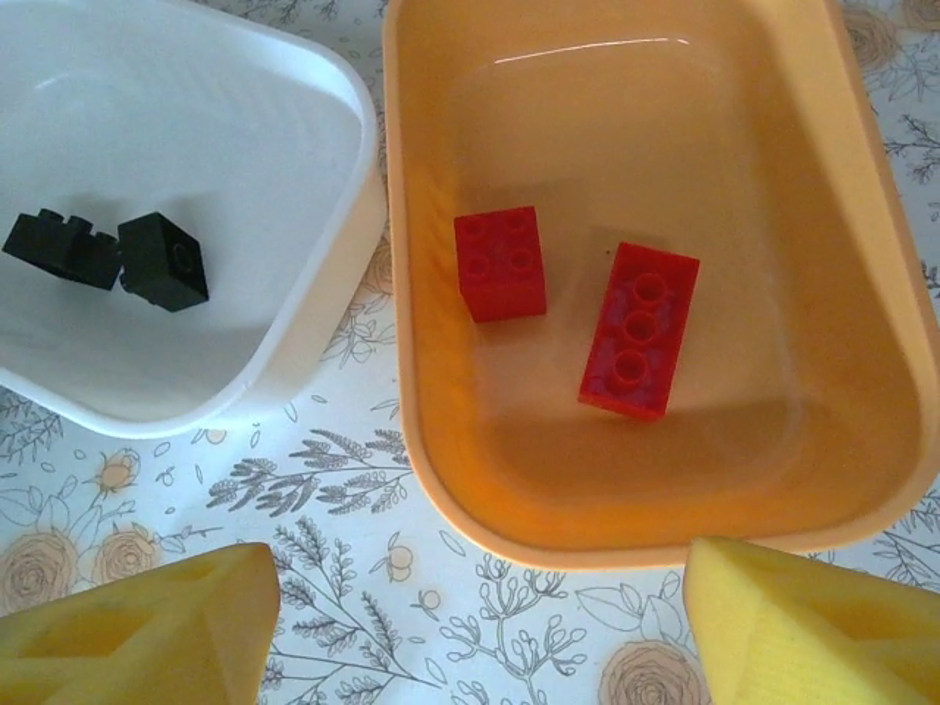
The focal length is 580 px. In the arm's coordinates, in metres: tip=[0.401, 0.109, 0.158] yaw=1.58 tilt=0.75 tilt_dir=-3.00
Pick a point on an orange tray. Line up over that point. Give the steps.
Orange tray: at (588, 551)
Going straight down, the gripper lands at: (510, 552)
Error right in the image ≈ 0.023 m
Error up in the image ≈ 0.000 m
Image right, in the arm's axes = (cos(yaw), sin(yaw)) = (cos(1.58), sin(1.58)) = (-0.009, 1.000)
Image up, in the arm's axes = (-sin(yaw), cos(yaw)) = (-1.000, -0.009)
Move = error right · image right + error up · image up = 0.023 · (-0.009, 1.000) + 0.000 · (-1.000, -0.009) = (0.000, 0.023) m
New position = tip + move = (0.401, 0.109) + (0.000, 0.023) = (0.401, 0.132) m
Distance to move = √(0.000² + 0.023²) = 0.023 m
Lined up to begin with (within 0.02 m)? 0.023 ≥ 0.02, so no
